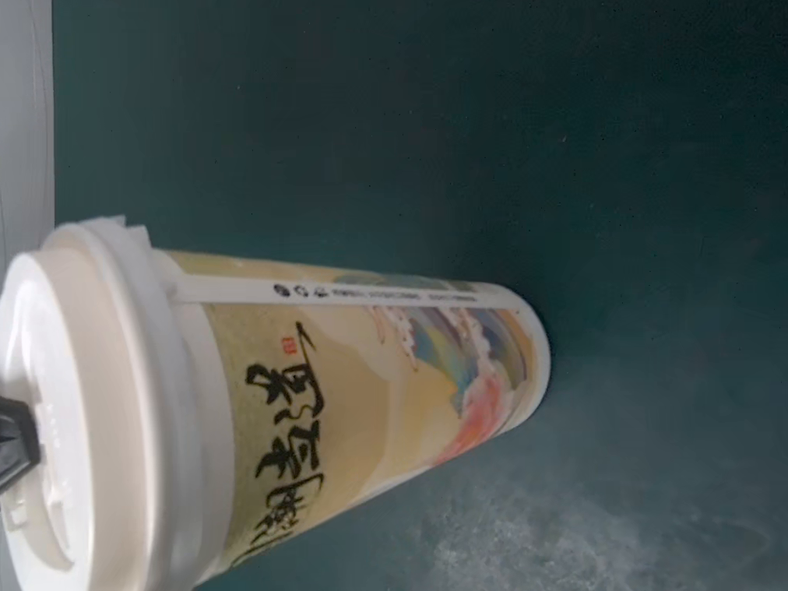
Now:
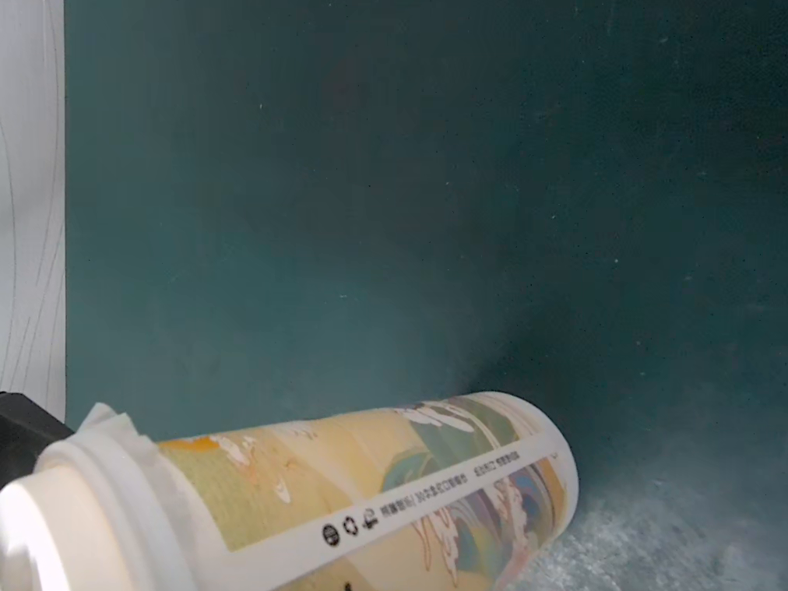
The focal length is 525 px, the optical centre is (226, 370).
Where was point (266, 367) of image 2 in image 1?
hidden
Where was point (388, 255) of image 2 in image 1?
[360, 190]
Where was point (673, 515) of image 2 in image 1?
[643, 358]
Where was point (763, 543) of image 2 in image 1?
[726, 360]
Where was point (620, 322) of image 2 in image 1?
[572, 192]
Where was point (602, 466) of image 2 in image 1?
[573, 330]
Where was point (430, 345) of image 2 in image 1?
[406, 262]
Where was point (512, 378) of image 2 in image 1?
[483, 272]
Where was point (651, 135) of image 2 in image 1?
[578, 23]
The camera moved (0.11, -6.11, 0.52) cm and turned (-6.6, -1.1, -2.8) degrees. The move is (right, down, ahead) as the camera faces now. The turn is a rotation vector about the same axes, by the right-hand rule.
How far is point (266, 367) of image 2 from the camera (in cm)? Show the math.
In image 1: hidden, so can't triangulate
Depth ≈ 32.8 cm
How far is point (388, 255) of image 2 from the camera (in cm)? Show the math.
In image 1: (360, 190)
Lens distortion: small, but non-square pixels can throw off triangulation
Depth ≈ 24.9 cm
